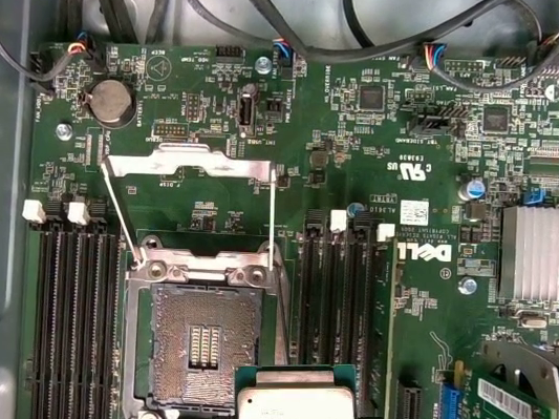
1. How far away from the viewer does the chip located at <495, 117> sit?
7.5 in
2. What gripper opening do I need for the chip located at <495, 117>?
0.5 in
